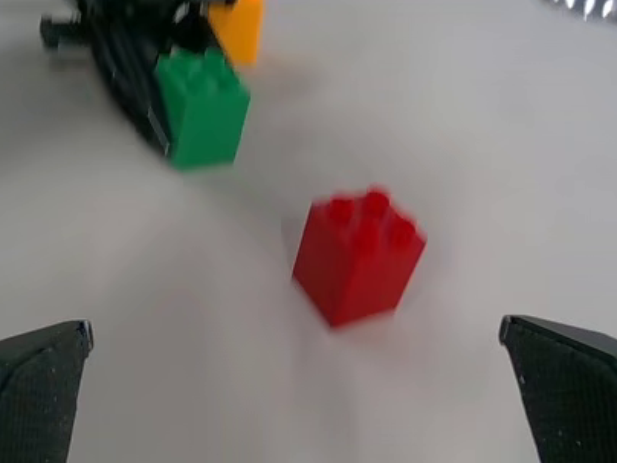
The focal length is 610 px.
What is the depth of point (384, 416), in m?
0.208
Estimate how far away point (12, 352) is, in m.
0.081
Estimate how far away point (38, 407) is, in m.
0.081
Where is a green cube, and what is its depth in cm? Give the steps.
Pixel: (208, 100)
Edges: (198, 55), (215, 163)
Span in the image = √((215 - 198)² + (163 - 55)²) = 109 px
Real span ≈ 4.8 cm
Distance from the camera = focal length · real span / span in the image = 610 · 4.8 / 109 = 26.9 cm
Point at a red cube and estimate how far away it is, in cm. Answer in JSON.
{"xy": [361, 249], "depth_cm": 20.3}
